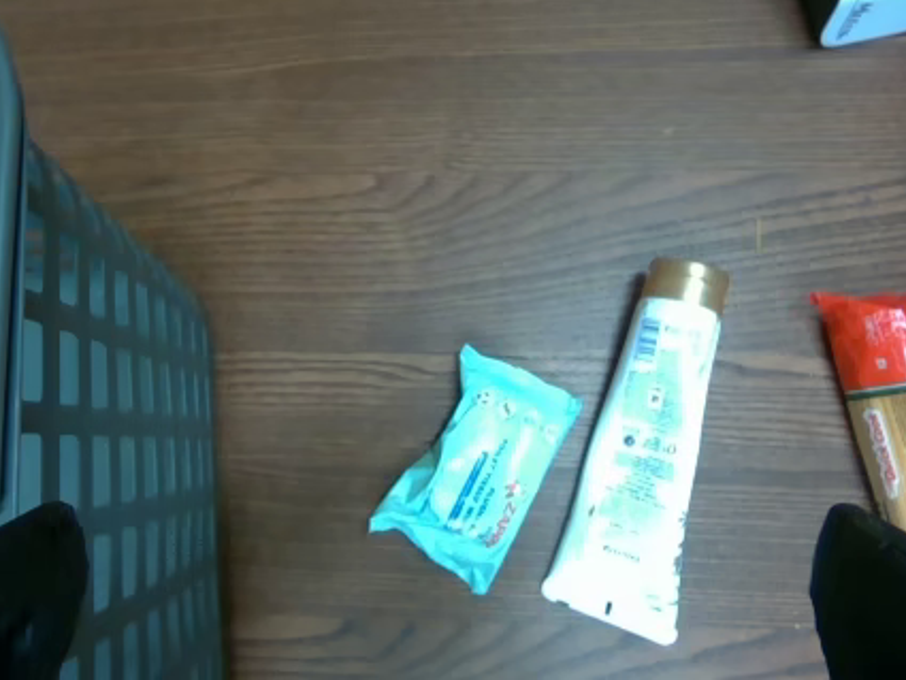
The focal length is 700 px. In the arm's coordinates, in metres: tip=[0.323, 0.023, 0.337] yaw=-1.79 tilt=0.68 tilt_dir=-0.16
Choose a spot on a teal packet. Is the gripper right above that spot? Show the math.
Teal packet: at (457, 502)
Spot straight below the gripper: (459, 478)
Offset right in the picture: about -0.001 m
Offset up in the picture: about -0.014 m
Picture right, in the arm's axes = (cos(yaw), sin(yaw)) = (cos(-1.79), sin(-1.79)) = (-0.217, -0.976)
Picture up, in the arm's axes = (-sin(yaw), cos(yaw)) = (0.976, -0.217)
Move = offset right * picture right + offset up * picture up = -0.001 * (-0.217, -0.976) + (-0.014) * (0.976, -0.217) = (-0.013, 0.004) m
Goal = tip + move = (0.323, 0.023) + (-0.013, 0.004) = (0.310, 0.027) m
Length of the move = sqrt((-0.013)^2 + 0.004^2) = 0.014 m
Lined up (within 0.02 m)? 0.014 < 0.02, so yes
